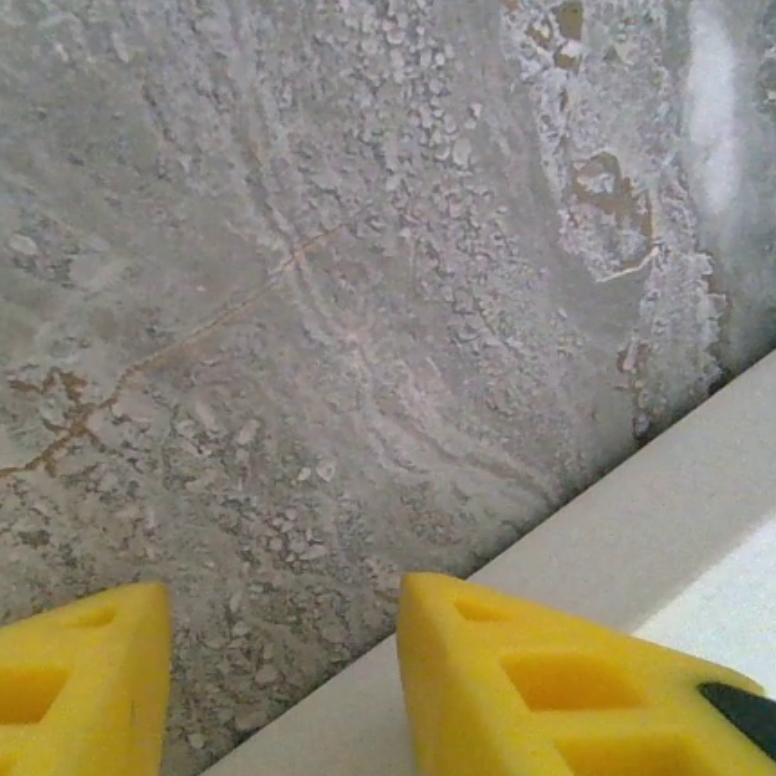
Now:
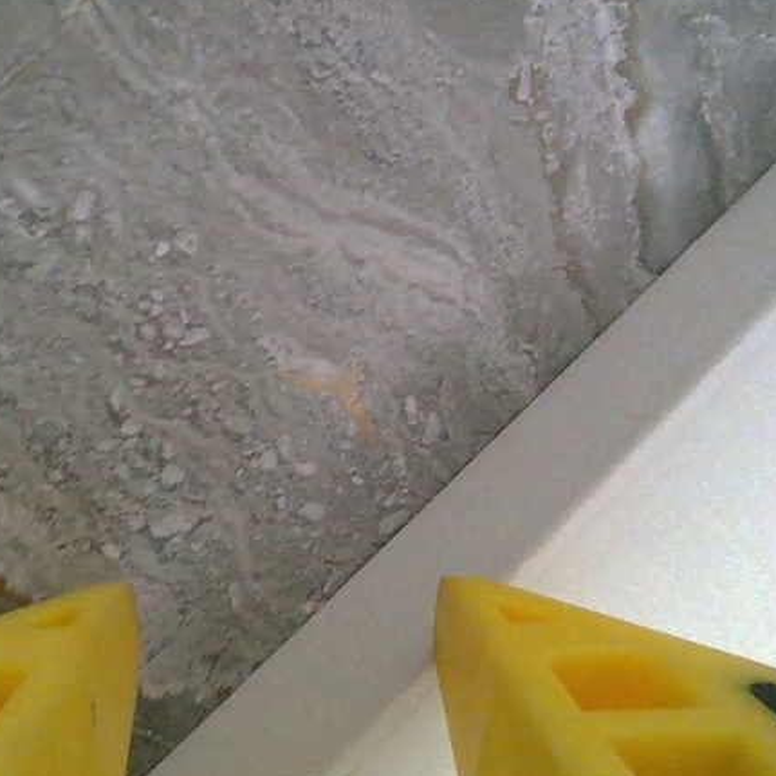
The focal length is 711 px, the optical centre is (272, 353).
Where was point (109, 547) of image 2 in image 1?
[195, 736]
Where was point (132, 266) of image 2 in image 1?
[276, 486]
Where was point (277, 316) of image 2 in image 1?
[386, 540]
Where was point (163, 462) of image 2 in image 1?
[261, 662]
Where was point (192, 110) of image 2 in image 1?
[355, 359]
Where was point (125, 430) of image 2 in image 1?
[236, 630]
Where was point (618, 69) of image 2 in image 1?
[709, 349]
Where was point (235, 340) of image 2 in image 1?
[347, 558]
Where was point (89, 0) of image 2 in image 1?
[293, 263]
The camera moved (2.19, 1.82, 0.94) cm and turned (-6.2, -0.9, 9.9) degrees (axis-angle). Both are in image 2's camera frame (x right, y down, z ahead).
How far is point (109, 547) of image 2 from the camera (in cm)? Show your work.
In image 1: (195, 736)
Lens distortion: small
With the camera's turn undone = (195, 736) rotated by (6.2, 0.9, -9.9) degrees = (267, 648)
Shift in x = 267 - 109 = 158 px
Pixels from centre = 267 - 272 = -5 px
Depth = (focal length * move right - pixels from centre * move ahead) / shift = (711 * 2.19 - (-5) * 0.94) / 158 = (1557.09 - (-4.7)) / 158 = 1561.79 / 158 = 9.9 cm
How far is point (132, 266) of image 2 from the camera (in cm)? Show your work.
In image 1: (276, 486)
Lens distortion: small
With the camera's turn undone = (276, 486) rotated by (6.2, 0.9, -9.9) degrees = (303, 404)
Shift in x = 303 - 132 = 171 px
Pixels from centre = 303 - 272 = 31 px
Depth = (focal length * move right - pixels from centre * move ahead) / shift = (711 * 2.19 - 31 * 0.94) / 171 = (1557.09 - 29.14) / 171 = 1527.95 / 171 = 8.9 cm
